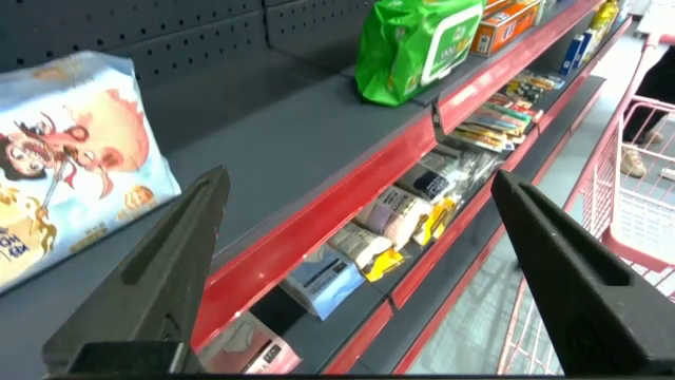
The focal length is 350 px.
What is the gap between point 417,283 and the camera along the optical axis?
767 millimetres

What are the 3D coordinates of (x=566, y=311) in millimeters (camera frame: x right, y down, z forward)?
(59, 29, 87)

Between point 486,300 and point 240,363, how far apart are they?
39.13 inches

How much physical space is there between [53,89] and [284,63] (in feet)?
1.11

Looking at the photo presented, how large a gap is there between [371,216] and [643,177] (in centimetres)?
169.5

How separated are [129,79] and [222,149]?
0.13 meters

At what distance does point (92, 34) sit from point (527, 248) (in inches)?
19.24

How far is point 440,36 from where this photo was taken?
0.37 metres

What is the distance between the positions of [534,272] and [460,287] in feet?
3.72

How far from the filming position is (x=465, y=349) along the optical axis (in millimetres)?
1133

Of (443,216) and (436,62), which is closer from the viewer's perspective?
(436,62)

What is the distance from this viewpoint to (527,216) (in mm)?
106

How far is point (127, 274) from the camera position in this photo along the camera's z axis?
82 millimetres

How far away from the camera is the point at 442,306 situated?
3.580ft

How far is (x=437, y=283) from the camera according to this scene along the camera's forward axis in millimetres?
1148

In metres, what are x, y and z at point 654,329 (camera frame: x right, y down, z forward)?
(0.064, 0.027, 0.069)

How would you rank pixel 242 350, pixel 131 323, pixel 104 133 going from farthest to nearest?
pixel 242 350
pixel 104 133
pixel 131 323

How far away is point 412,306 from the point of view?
1.09m

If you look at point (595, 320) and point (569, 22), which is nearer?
point (595, 320)

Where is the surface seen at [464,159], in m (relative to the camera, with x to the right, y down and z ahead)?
(0.346, -0.099, 0.931)

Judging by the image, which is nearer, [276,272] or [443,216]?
[276,272]

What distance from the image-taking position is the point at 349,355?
641mm

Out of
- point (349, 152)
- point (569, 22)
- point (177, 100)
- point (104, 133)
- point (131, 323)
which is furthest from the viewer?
point (569, 22)
